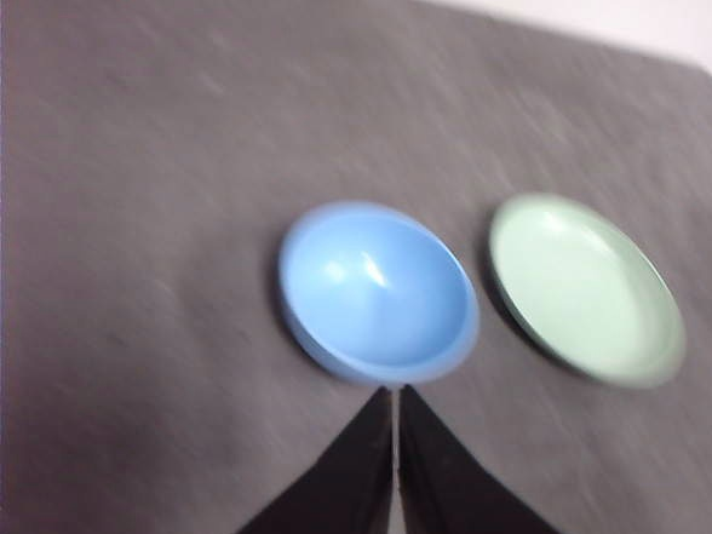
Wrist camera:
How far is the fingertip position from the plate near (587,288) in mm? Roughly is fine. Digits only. 445
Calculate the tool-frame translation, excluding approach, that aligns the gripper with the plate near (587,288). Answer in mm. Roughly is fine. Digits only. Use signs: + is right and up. (183, -130)
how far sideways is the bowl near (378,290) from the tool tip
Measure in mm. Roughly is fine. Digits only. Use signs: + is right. -15
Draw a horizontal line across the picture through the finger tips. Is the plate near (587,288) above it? yes
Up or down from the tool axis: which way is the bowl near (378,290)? down
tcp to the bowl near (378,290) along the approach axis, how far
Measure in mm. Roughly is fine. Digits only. 279
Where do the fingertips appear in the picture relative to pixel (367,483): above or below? above
